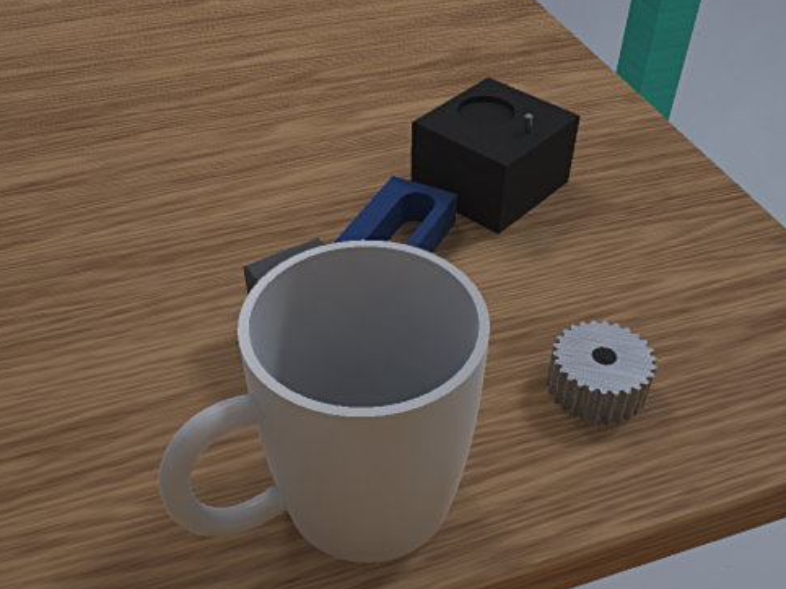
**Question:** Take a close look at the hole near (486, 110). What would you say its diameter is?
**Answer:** 3.2 centimetres

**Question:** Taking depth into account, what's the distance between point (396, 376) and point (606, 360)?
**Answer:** 9.9 centimetres

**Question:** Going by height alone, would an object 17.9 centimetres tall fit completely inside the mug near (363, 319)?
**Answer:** no

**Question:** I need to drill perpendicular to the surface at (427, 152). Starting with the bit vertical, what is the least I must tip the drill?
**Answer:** 90°

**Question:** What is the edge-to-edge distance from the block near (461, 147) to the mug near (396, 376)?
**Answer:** 13.9 centimetres

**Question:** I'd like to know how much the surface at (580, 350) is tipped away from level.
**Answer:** 0°

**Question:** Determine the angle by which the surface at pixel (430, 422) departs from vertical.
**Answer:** 0°

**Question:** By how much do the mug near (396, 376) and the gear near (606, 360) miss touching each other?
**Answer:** 5.6 centimetres

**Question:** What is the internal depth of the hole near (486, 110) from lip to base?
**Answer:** 0.4 centimetres

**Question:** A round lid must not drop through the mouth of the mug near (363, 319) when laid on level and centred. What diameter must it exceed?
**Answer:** 7.4 centimetres

